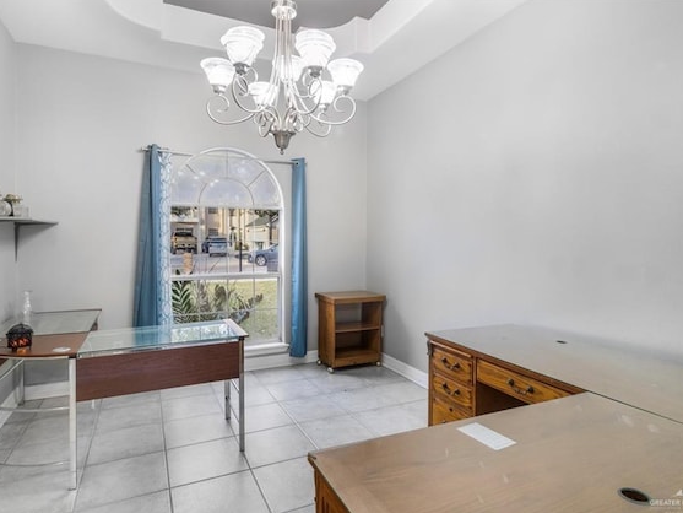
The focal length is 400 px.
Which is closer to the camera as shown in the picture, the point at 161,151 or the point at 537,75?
the point at 537,75

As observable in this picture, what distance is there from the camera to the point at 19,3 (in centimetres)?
274

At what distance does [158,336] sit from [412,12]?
9.50 feet

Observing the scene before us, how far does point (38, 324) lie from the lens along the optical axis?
293 cm

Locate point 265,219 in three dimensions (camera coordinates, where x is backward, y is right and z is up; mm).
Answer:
(-4380, -842, 413)

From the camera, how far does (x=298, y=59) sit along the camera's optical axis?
2447 millimetres

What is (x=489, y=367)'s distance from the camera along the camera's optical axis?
2098 millimetres

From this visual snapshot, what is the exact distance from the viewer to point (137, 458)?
2500 mm

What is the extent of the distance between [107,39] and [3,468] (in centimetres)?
321

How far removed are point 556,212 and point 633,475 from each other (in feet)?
6.16

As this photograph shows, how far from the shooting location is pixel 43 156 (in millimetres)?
3374

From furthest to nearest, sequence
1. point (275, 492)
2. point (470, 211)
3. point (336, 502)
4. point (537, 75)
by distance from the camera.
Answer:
point (470, 211)
point (537, 75)
point (275, 492)
point (336, 502)

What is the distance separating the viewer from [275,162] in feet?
14.1

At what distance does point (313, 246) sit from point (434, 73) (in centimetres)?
213

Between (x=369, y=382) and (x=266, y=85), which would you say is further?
(x=369, y=382)

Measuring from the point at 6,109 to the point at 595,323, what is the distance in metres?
4.45

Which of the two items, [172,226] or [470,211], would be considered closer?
[470,211]

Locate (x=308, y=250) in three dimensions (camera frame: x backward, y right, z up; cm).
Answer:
(-451, -38, 6)

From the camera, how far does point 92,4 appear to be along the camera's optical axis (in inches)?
109

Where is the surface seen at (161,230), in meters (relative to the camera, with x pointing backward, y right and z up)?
(-3.73, -1.71, 0.25)

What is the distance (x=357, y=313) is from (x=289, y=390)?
1330mm

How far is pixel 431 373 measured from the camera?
2.58 metres

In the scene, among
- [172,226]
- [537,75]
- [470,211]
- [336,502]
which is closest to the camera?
[336,502]
